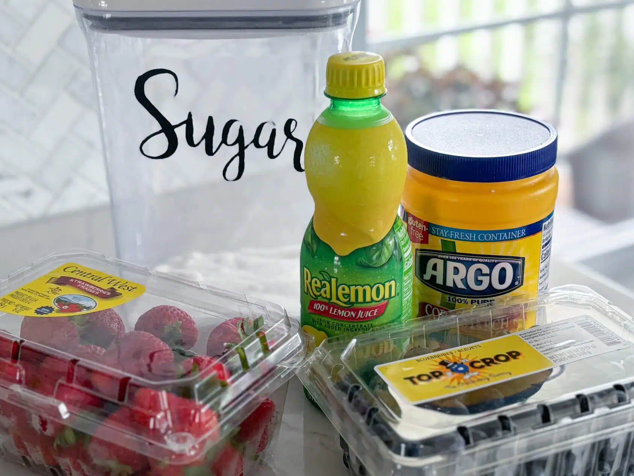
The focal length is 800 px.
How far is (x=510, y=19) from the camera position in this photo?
1.87 m

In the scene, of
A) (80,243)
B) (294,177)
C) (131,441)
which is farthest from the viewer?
(80,243)

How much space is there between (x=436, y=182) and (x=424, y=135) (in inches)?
2.8

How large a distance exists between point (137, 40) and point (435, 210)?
0.34 meters

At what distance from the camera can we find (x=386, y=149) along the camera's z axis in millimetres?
657

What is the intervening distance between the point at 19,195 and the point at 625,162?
211 cm

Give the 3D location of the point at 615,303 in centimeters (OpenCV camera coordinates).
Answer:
(35, 8, 94)

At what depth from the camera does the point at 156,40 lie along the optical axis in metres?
0.80

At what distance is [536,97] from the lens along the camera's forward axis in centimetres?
277

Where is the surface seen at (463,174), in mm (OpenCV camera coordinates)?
(125, -54, 689)

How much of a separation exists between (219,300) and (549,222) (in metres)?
0.31

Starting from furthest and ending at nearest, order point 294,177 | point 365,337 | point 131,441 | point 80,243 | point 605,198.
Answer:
1. point 605,198
2. point 80,243
3. point 294,177
4. point 365,337
5. point 131,441

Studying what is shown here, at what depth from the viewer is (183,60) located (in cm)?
82

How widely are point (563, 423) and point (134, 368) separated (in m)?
0.32

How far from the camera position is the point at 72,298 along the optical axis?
70 centimetres

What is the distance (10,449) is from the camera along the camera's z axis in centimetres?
68

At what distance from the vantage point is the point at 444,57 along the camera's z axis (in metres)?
2.69

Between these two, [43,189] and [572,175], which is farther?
[572,175]

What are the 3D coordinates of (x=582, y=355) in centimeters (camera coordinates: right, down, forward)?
(21, 9, 64)

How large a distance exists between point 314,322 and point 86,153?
0.60 m

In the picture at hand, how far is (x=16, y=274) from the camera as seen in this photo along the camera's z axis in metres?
0.76

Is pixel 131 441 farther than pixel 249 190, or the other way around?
pixel 249 190

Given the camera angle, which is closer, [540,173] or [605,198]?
[540,173]
